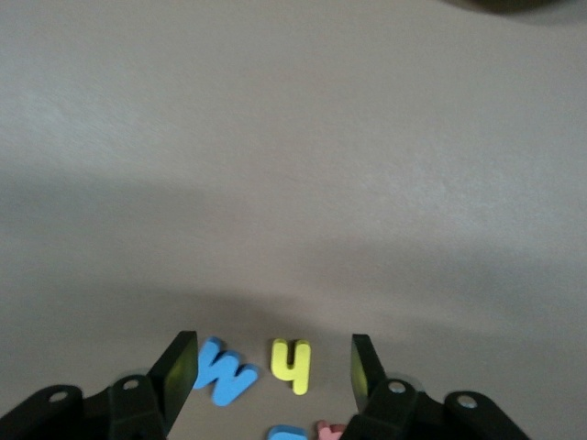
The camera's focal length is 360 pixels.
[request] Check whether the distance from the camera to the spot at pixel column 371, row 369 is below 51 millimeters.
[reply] No.
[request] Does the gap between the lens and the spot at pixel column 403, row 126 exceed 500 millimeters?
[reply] No.
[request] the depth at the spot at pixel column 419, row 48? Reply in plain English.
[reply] Maybe 214 millimeters.
